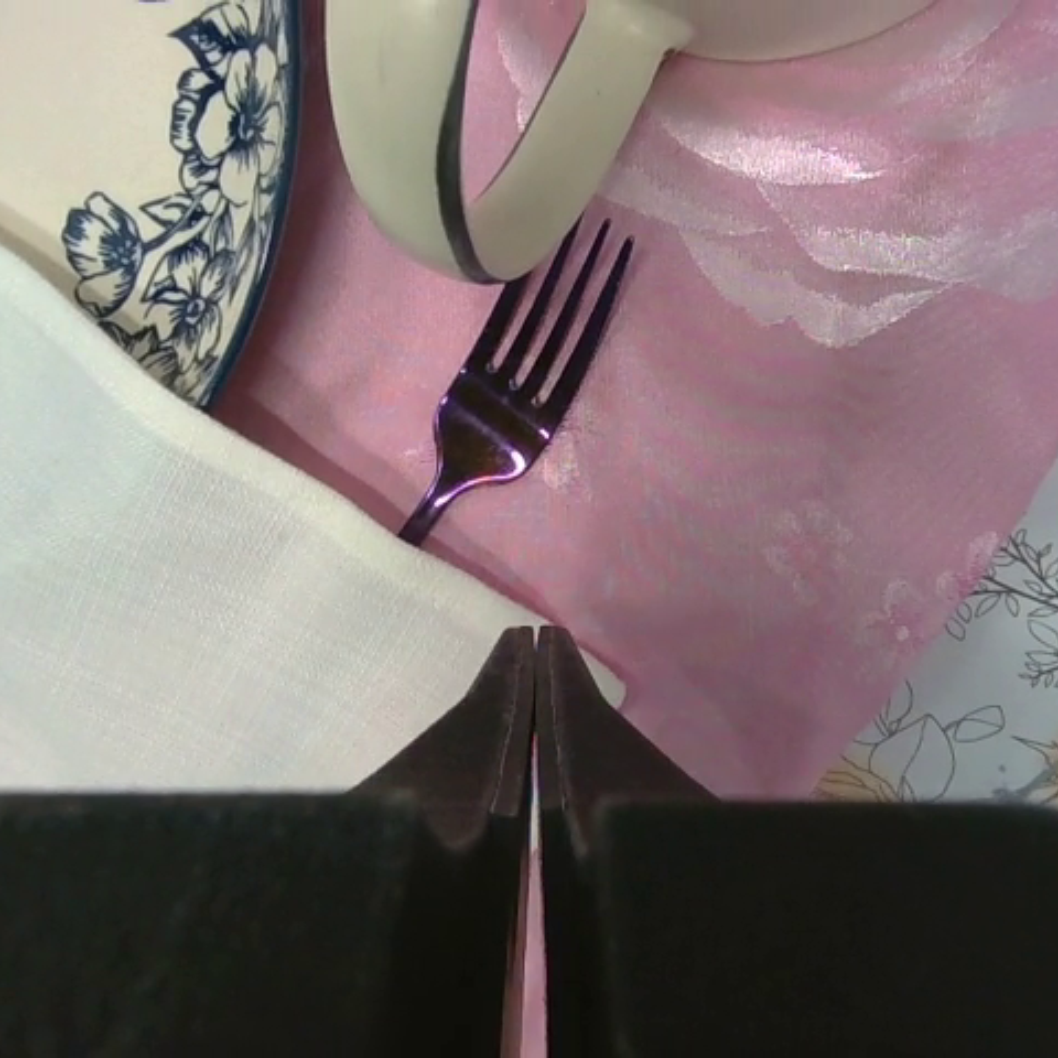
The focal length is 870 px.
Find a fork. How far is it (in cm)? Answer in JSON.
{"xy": [497, 419], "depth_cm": 17.6}
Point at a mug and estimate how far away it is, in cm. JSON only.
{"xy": [400, 54], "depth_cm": 8.5}
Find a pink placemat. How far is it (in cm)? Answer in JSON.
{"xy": [913, 236], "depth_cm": 14.8}
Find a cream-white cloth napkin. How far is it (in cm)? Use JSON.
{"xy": [95, 594], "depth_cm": 20.2}
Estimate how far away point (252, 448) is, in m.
0.172
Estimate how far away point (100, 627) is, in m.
0.206
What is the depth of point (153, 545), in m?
0.192
